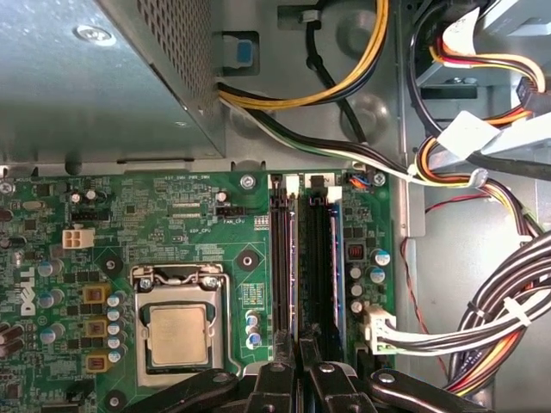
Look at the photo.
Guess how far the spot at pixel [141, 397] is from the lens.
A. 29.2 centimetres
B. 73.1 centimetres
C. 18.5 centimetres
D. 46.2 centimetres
C.
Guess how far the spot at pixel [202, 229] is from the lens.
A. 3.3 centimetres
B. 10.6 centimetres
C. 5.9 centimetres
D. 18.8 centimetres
D.
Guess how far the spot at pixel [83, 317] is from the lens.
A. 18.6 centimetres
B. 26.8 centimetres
A.
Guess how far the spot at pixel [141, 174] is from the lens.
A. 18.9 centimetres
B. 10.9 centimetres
A.
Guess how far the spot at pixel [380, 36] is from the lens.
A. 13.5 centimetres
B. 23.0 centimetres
A.
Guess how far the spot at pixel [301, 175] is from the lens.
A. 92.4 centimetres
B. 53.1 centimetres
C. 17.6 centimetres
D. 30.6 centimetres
C.
